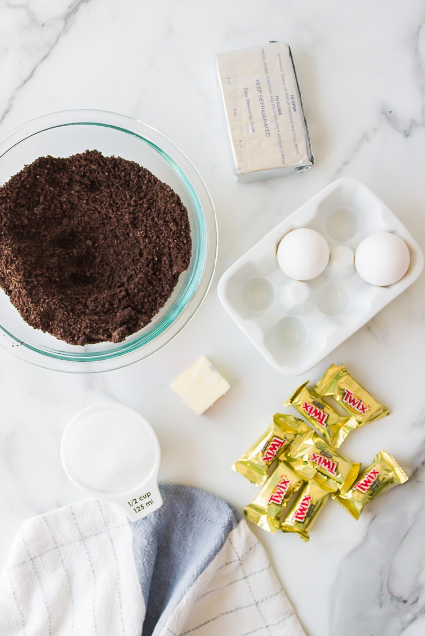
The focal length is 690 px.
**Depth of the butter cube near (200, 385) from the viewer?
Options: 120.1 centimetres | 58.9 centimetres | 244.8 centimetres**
58.9 centimetres

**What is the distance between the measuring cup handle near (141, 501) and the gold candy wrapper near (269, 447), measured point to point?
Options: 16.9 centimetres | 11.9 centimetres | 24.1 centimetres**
11.9 centimetres

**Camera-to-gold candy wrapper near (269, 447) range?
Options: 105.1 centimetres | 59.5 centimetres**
59.5 centimetres

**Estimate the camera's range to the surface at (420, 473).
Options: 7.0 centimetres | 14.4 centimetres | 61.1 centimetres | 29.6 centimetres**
61.1 centimetres

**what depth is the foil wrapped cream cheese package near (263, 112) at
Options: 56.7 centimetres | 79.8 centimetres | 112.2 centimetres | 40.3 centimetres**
56.7 centimetres

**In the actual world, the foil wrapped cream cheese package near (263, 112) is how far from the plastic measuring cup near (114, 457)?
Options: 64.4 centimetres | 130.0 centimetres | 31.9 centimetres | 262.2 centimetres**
31.9 centimetres

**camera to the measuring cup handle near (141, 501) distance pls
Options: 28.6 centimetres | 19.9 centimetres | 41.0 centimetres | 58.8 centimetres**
58.8 centimetres

